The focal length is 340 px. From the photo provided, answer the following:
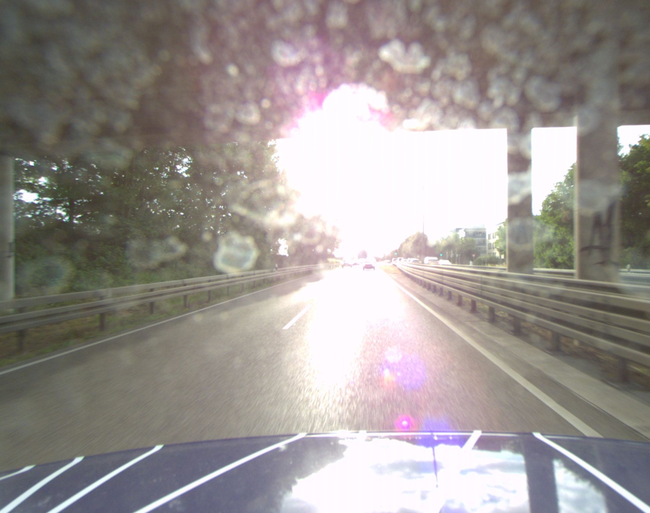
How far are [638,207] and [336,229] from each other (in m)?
46.2

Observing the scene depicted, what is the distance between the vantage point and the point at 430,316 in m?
8.84

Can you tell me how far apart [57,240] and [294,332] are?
14145 mm

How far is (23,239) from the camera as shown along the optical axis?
14.7 meters

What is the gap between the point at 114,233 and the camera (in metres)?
18.7

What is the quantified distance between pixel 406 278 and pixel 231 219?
47.8ft

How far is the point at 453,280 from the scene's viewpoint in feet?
32.6

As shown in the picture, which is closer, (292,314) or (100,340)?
(100,340)

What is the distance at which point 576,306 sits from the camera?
3.81 meters

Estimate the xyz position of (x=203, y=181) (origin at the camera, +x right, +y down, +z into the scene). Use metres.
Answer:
(-8.09, -5.07, 24.42)

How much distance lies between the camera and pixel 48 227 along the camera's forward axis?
1843 cm

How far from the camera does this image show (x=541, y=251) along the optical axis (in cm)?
3680

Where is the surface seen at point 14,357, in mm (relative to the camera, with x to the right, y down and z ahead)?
(-5774, 1927, 7108)

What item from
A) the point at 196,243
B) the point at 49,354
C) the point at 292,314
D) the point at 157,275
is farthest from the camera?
the point at 196,243

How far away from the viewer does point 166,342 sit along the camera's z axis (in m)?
7.53

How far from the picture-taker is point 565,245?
33.1 m

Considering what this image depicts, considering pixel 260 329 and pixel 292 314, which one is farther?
pixel 292 314

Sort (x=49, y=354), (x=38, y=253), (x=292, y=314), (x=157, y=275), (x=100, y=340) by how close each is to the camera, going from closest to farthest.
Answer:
(x=49, y=354), (x=100, y=340), (x=292, y=314), (x=38, y=253), (x=157, y=275)

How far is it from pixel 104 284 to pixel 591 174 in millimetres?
16160

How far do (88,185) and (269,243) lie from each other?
2126 cm

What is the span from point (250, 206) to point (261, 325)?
20668mm

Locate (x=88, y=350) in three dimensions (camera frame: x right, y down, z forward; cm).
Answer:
(-459, 186, 726)

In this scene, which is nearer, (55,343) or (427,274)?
(55,343)
